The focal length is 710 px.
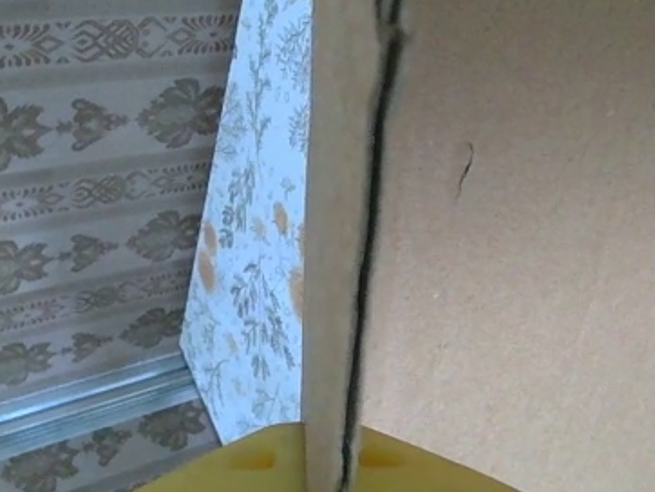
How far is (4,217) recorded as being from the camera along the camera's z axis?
0.528 metres

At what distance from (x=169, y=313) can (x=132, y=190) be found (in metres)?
0.195

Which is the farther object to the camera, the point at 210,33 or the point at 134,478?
the point at 134,478

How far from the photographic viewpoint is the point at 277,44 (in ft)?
1.402

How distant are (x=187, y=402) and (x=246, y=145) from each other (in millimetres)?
392

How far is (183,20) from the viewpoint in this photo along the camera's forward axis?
469 mm

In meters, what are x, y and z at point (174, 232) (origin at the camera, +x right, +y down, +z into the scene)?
(-0.138, -0.013, 0.634)

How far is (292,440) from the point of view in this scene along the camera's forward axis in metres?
0.086

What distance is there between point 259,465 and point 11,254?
0.538 meters

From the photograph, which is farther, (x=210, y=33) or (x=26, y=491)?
(x=26, y=491)

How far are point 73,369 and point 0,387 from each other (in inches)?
2.74

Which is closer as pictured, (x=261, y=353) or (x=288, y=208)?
(x=288, y=208)

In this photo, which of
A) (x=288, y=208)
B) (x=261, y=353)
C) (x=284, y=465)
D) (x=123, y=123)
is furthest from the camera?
(x=261, y=353)

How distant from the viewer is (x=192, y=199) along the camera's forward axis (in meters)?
0.612

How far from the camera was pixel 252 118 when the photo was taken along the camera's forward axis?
48.0 centimetres

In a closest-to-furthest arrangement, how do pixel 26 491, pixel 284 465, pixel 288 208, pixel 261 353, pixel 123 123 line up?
1. pixel 284 465
2. pixel 288 208
3. pixel 123 123
4. pixel 261 353
5. pixel 26 491

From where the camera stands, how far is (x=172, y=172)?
57.6 centimetres

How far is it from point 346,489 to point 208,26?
0.455 meters

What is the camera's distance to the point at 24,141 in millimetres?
483

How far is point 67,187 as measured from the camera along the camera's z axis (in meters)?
0.534

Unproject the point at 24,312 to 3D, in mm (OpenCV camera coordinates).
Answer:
(-268, 58, 620)

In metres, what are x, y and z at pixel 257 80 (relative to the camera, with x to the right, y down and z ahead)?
(-0.046, -0.109, 0.460)
